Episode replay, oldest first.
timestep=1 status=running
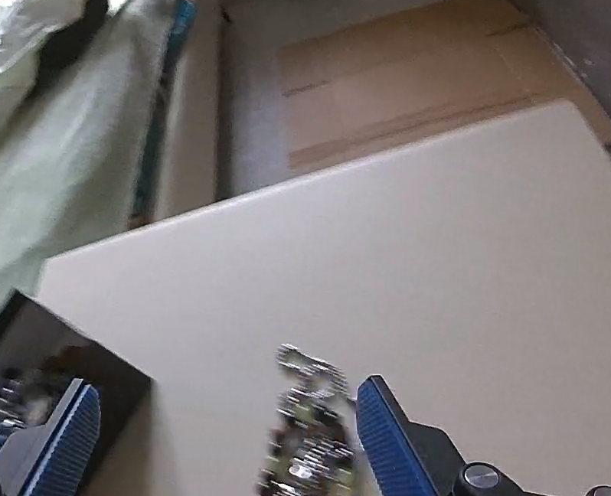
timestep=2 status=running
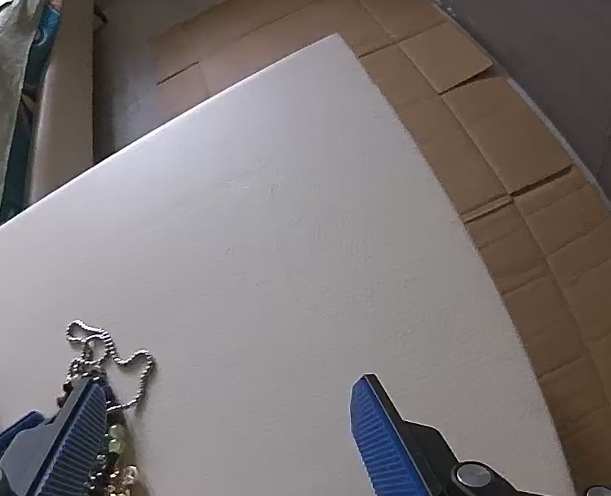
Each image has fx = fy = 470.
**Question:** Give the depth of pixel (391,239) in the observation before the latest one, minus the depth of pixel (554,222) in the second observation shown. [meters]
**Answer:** -0.363 meters

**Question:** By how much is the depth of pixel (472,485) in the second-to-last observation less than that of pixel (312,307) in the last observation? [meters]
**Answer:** 0.133 meters

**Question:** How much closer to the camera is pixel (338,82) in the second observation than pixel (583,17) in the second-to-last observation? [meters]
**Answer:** 0.460 meters

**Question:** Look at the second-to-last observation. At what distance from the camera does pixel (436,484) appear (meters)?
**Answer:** 0.077 meters

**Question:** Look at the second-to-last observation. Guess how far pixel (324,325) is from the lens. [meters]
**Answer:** 0.254 meters

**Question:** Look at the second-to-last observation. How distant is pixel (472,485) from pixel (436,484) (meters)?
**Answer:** 0.007 meters

